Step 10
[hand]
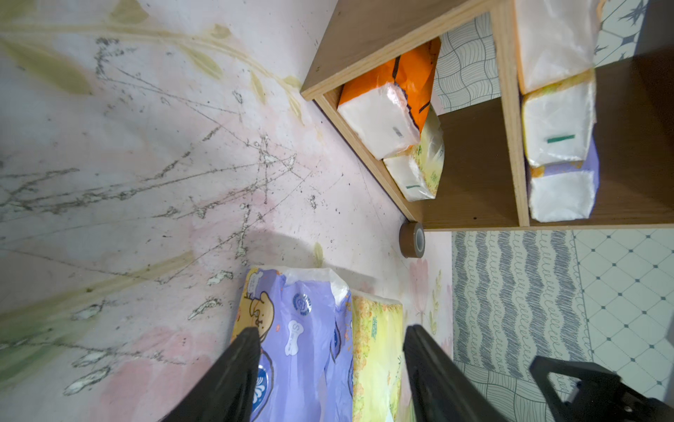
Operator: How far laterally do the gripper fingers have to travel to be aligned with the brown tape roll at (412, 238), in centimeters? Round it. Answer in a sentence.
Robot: Centering the tool tip on the brown tape roll at (412, 238) calls for a sideways translation of 13 centimeters right.
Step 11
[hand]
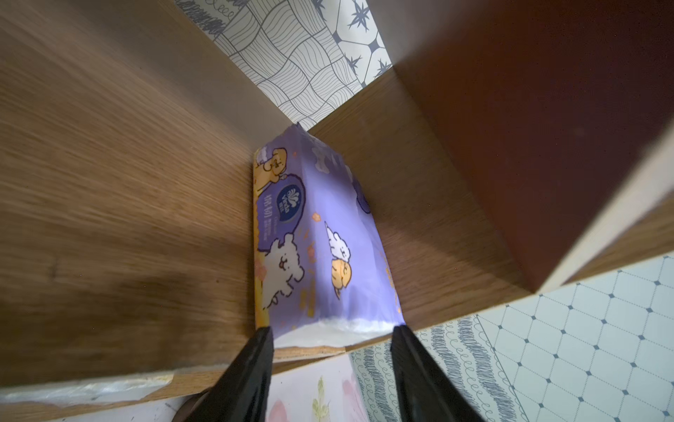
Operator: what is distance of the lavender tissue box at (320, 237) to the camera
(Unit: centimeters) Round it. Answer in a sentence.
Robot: The distance between the lens and the lavender tissue box at (320, 237) is 13 centimeters.
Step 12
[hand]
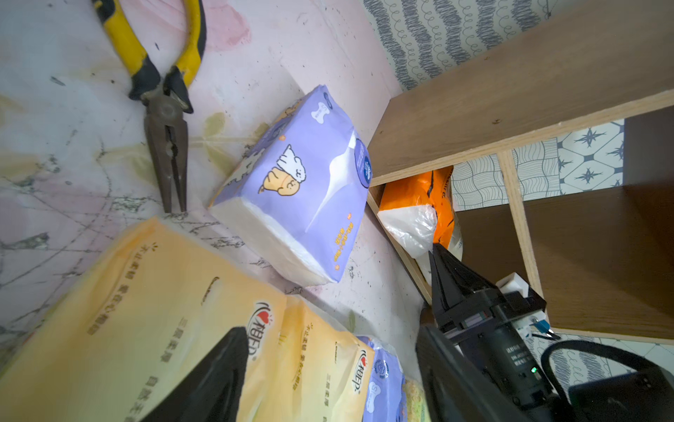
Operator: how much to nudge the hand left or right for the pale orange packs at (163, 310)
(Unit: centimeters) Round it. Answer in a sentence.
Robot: Measured left/right from the fingertips, the pale orange packs at (163, 310) sits 8 centimeters left.
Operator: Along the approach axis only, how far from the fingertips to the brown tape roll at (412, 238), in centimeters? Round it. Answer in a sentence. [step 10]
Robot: Counting only the direction the gripper points, the brown tape roll at (412, 238) is ahead of the jaw tips by 26 centimeters.
